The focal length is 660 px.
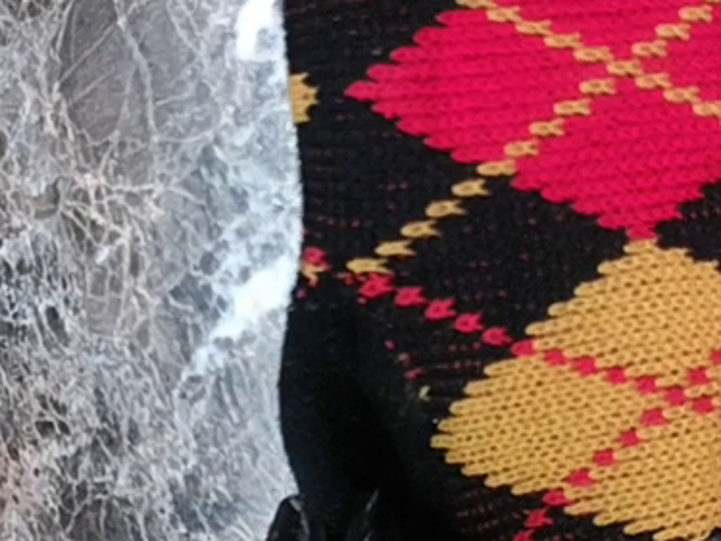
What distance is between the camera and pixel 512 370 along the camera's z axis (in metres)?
0.074

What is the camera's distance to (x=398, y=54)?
0.071 m

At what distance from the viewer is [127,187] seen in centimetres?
10.7

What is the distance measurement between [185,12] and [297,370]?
0.061 meters

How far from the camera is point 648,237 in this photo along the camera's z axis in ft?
0.225

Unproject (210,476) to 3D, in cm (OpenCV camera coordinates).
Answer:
(-2.6, 3.6, 10.9)

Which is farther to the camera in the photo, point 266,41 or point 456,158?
point 266,41

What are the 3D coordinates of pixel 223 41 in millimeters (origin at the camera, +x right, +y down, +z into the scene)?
(-21, -36, 98)

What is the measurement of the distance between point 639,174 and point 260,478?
76 mm

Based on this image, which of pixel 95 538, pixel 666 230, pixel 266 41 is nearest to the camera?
pixel 666 230

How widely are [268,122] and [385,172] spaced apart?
0.031 m

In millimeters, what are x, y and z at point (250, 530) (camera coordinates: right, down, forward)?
(-19, 45, 108)

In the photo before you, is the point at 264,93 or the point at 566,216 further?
the point at 264,93

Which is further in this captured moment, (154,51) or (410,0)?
(154,51)

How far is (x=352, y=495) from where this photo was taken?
0.254 ft

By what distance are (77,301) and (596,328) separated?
0.292ft

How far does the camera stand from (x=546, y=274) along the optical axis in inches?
2.82

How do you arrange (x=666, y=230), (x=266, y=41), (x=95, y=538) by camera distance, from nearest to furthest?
(x=666, y=230)
(x=266, y=41)
(x=95, y=538)

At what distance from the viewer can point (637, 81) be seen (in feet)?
0.218

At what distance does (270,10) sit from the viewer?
0.095 meters

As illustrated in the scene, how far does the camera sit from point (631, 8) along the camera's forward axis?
6.5 centimetres

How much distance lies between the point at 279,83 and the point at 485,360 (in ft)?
0.169

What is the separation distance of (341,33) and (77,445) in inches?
3.68
